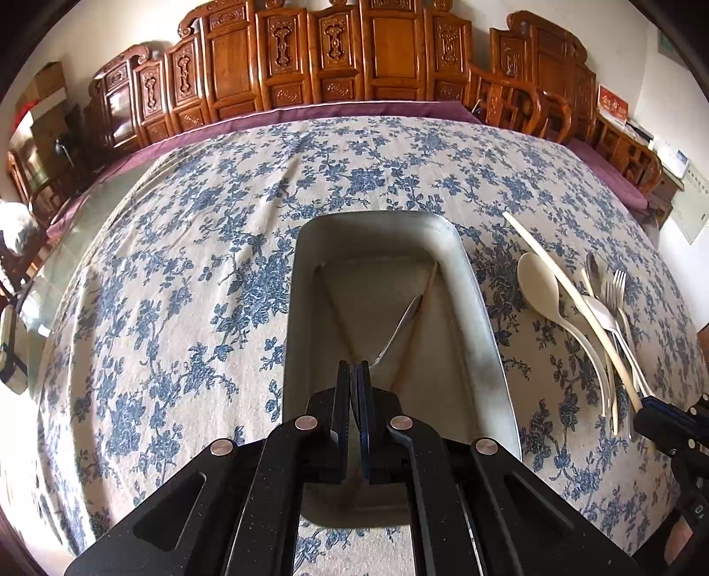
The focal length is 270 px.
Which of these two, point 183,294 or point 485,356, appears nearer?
point 485,356

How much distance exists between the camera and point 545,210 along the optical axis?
0.995 ft

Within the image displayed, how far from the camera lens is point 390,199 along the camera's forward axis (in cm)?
30.5

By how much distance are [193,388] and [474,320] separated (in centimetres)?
21.8

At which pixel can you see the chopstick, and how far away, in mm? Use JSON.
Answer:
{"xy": [581, 301], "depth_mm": 203}

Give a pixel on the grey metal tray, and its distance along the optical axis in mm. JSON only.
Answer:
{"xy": [478, 303], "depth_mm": 161}

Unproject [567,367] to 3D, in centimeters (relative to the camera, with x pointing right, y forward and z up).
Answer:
(18.8, 18.1, -5.8)

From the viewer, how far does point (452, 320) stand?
0.695 ft

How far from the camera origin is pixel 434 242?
0.222m

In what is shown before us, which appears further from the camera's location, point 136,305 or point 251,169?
point 251,169

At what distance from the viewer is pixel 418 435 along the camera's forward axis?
7.1 cm

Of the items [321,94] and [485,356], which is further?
[321,94]

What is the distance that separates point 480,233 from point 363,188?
15.1 cm

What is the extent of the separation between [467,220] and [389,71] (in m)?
1.024

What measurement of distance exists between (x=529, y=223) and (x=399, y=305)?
22.0cm

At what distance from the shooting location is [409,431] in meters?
0.073

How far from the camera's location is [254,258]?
25.9cm

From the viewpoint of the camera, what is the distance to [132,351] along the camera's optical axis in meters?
0.200

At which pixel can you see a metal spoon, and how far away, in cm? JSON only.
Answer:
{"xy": [398, 328], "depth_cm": 21.0}

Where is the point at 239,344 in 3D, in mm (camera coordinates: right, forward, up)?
(-93, 206, -35)
